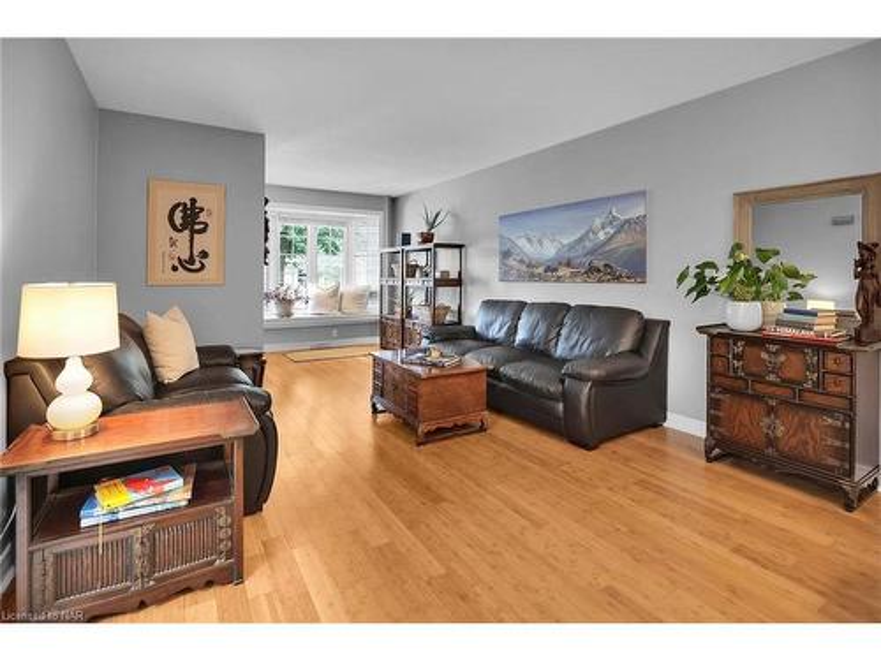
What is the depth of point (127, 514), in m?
1.639
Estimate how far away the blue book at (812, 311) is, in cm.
285.7
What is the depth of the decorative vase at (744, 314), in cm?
280.7
